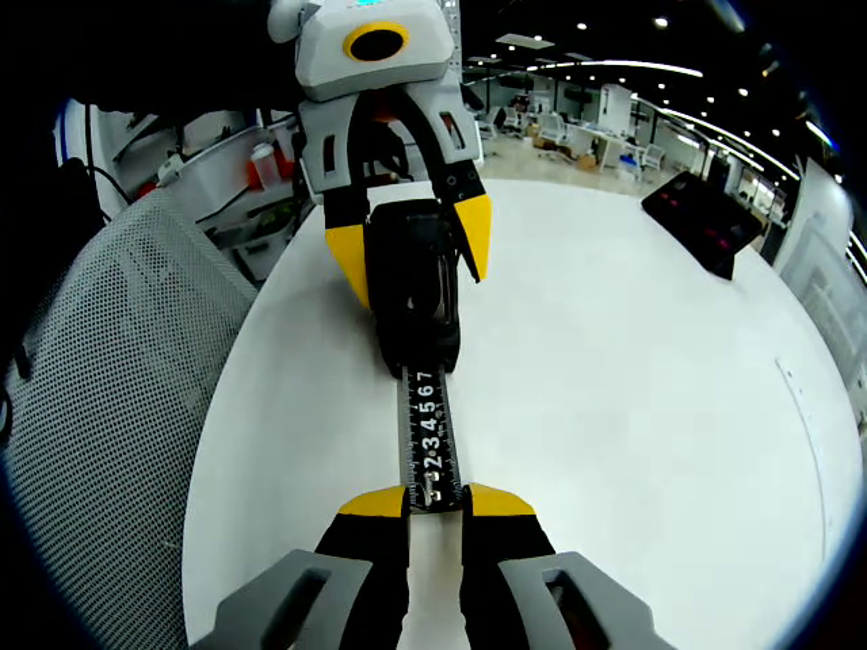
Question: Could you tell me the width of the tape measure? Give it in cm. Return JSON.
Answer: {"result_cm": 2.4}

